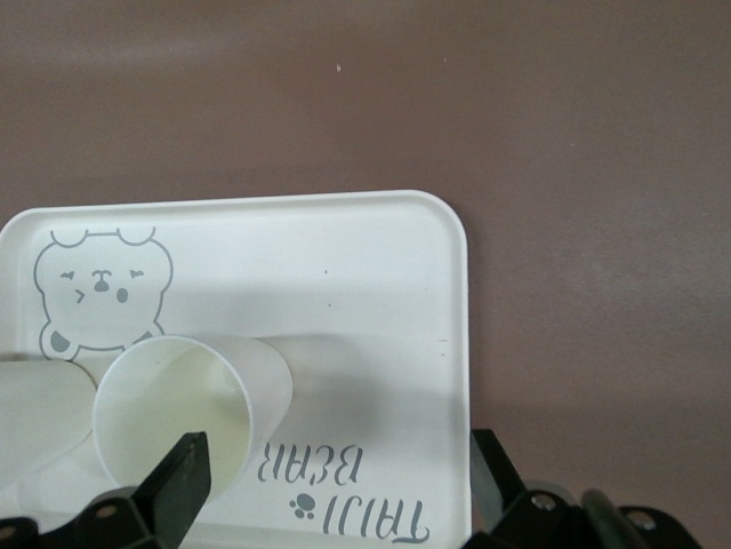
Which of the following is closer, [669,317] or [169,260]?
[669,317]

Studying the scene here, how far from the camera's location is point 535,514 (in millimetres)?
99

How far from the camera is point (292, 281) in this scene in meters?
0.269

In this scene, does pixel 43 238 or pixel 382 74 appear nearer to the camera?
pixel 382 74

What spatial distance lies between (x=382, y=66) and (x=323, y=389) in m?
0.198

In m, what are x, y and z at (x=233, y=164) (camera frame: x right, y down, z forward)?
(-0.086, -0.072, 0.281)

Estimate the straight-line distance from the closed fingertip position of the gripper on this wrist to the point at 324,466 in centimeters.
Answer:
11.1

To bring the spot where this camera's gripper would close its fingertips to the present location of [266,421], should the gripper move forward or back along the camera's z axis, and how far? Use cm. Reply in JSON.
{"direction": "forward", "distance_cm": 5.1}

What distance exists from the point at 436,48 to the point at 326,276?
0.498 ft

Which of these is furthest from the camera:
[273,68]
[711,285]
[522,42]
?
[273,68]

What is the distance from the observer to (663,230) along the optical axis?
0.239m

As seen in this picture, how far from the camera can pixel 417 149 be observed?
0.862 ft

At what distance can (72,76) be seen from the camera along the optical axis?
305mm

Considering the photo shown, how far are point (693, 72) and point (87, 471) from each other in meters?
0.438

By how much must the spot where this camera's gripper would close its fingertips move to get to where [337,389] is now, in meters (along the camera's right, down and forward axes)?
(-0.007, 0.007, 0.098)

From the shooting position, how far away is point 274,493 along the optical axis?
0.870 ft

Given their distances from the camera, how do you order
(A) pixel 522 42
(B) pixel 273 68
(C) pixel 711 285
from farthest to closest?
(B) pixel 273 68 → (A) pixel 522 42 → (C) pixel 711 285

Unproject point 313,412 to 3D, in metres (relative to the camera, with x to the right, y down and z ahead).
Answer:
(-0.033, 0.081, 0.264)

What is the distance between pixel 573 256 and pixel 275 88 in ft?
0.680

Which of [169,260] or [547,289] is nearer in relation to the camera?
[547,289]

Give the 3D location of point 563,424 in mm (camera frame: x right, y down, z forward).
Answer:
(108, 82, 243)

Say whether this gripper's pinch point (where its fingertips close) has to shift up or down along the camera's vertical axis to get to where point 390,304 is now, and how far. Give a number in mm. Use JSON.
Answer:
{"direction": "up", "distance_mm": 43}

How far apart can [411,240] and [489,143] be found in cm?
7.2

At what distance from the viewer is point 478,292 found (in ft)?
0.832

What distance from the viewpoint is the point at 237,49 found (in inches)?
11.22

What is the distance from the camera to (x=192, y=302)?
280 millimetres

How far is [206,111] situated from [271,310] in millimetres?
137
